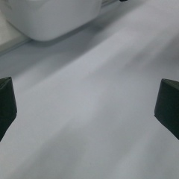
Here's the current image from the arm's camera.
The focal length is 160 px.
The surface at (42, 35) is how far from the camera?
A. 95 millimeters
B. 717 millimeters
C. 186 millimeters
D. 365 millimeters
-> C.
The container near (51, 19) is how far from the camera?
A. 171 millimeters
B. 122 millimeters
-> A.
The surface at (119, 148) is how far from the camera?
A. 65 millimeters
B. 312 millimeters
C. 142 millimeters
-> C.
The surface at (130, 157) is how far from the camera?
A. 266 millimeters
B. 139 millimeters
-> B.
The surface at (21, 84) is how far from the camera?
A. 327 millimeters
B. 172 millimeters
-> B.
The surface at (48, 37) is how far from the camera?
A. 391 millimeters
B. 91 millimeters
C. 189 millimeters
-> C.
